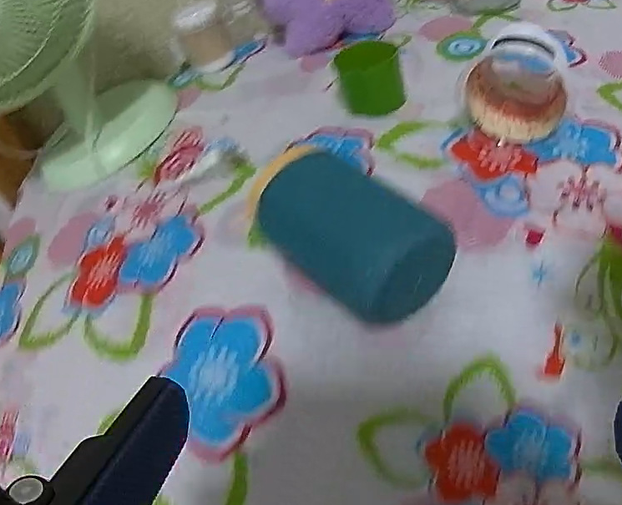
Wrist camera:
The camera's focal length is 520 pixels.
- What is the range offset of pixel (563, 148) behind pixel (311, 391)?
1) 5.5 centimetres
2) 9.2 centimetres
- 1)
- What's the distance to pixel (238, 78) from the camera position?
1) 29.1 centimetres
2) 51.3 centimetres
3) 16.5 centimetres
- 2)
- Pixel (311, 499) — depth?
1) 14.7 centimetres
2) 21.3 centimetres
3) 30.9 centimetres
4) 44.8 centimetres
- 2)
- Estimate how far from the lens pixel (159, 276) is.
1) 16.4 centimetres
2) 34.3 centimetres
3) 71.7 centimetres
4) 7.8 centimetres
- 2)
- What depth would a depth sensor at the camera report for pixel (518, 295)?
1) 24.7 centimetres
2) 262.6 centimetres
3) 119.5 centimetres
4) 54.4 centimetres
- 1)
